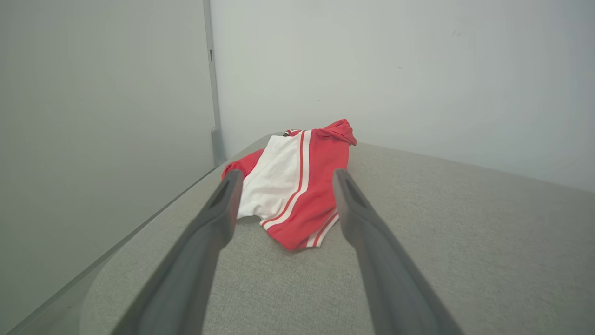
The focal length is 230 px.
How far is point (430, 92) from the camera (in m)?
0.59
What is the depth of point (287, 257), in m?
0.25
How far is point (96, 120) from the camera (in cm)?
49.1
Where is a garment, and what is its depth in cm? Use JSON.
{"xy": [297, 182], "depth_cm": 31.0}
